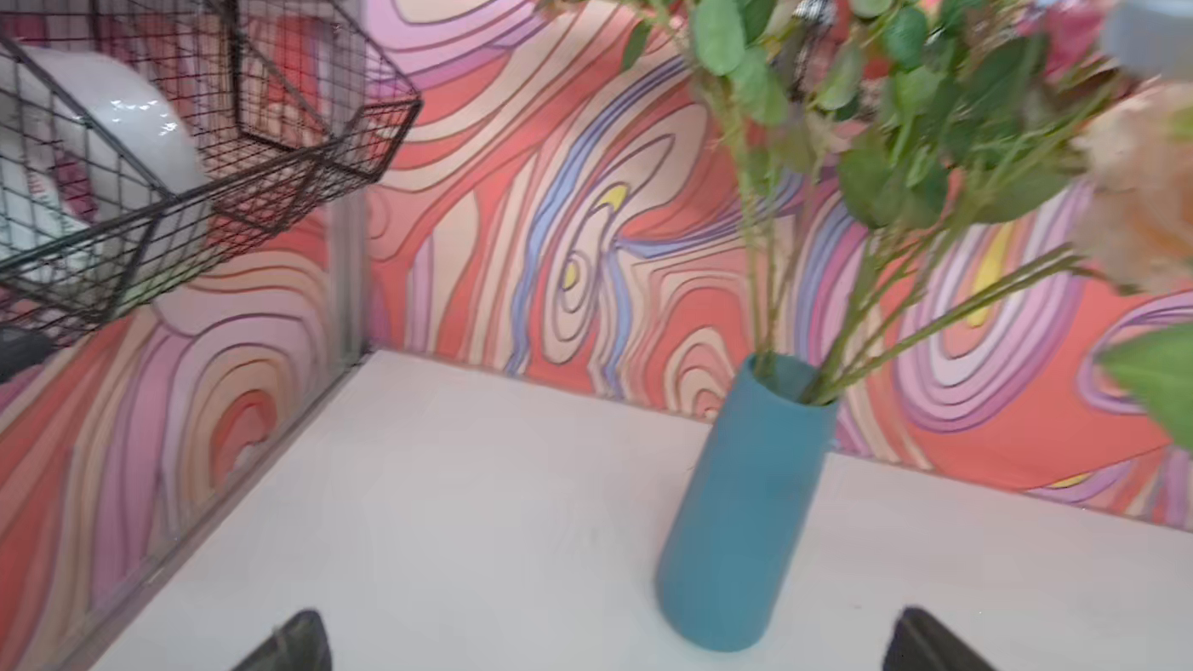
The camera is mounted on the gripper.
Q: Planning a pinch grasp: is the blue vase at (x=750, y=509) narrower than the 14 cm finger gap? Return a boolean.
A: True
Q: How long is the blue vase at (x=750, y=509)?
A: 223 mm.
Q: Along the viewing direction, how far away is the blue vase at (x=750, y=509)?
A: 394 mm.
